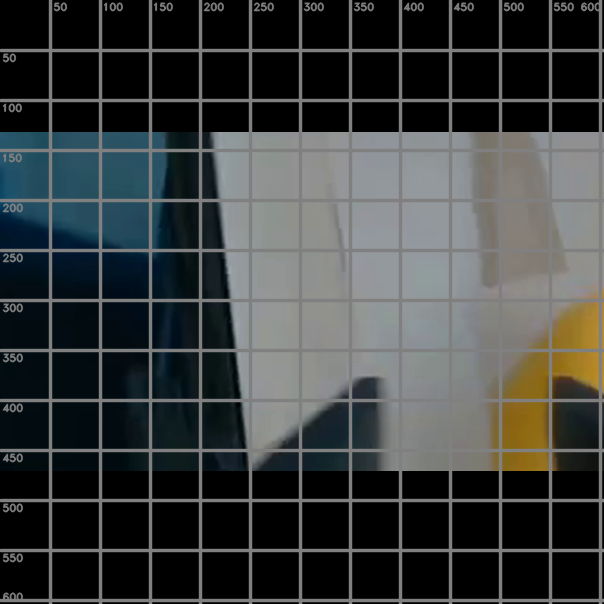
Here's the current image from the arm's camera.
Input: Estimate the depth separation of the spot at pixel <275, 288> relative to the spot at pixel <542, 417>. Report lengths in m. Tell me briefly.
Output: Estimated 0.094 m.
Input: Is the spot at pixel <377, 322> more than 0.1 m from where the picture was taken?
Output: Yes.
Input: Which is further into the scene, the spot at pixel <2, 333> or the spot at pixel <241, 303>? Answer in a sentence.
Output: The spot at pixel <2, 333> is further away.
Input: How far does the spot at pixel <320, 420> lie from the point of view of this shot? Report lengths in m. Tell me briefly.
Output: Estimated at 0.086 m.
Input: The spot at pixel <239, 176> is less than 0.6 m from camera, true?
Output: Yes.
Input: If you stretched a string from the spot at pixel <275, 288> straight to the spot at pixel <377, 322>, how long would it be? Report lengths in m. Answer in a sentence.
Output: I'd say 0.045 m.
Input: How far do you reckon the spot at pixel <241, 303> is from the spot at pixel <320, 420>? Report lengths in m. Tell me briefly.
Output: Roughly 0.173 m.
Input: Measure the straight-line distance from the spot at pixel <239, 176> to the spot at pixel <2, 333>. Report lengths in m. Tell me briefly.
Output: Close to 0.131 m.
